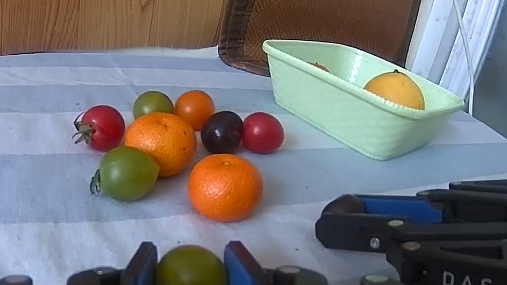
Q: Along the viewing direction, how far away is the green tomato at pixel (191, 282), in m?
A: The green tomato at pixel (191, 282) sits about 0.137 meters away.
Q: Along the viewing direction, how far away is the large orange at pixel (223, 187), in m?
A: The large orange at pixel (223, 187) sits about 0.197 meters away.
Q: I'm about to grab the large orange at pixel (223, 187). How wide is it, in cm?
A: About 3.8 centimeters, judging by the image.
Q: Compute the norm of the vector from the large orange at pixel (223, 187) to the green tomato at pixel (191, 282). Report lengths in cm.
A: Looks like 6.8 centimeters.
